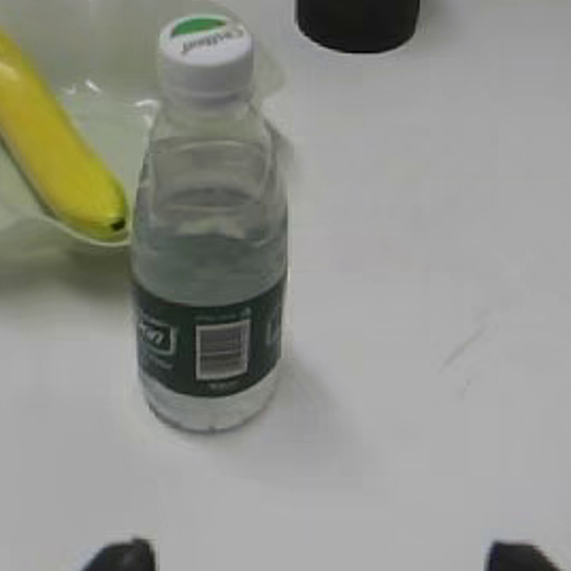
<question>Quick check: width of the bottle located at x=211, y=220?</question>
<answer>54 millimeters.</answer>
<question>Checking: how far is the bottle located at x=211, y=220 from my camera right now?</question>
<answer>363 millimeters.</answer>
